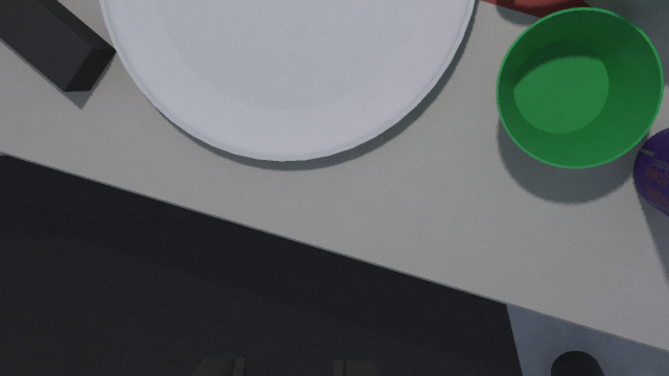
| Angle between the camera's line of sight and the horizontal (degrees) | 76 |
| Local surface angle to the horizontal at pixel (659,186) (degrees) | 90 |
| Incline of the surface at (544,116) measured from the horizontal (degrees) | 0 |
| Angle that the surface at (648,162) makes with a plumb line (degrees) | 0 |
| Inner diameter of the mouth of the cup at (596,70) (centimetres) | 8.0 |
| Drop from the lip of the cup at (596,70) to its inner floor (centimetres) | 5.5 |
